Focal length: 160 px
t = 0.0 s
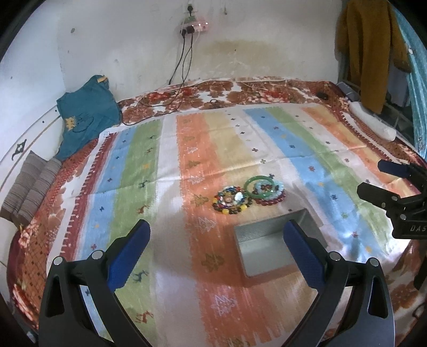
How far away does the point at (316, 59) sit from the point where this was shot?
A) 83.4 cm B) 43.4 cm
A) 83.4 cm

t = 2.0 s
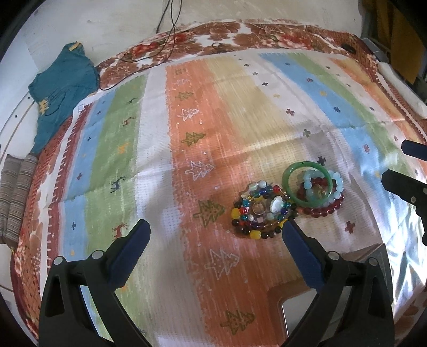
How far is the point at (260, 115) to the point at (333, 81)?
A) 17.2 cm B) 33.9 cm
B) 33.9 cm

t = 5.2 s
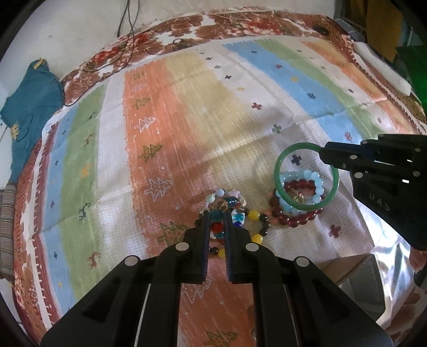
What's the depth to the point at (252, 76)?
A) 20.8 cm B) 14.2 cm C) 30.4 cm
C) 30.4 cm

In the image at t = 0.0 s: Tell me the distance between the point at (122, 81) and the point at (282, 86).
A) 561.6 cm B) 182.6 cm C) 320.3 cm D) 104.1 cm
D) 104.1 cm

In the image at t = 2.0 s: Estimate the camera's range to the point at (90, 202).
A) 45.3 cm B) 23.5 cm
B) 23.5 cm

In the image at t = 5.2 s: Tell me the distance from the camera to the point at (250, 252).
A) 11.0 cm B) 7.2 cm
B) 7.2 cm

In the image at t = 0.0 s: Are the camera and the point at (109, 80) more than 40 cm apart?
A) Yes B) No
A) Yes

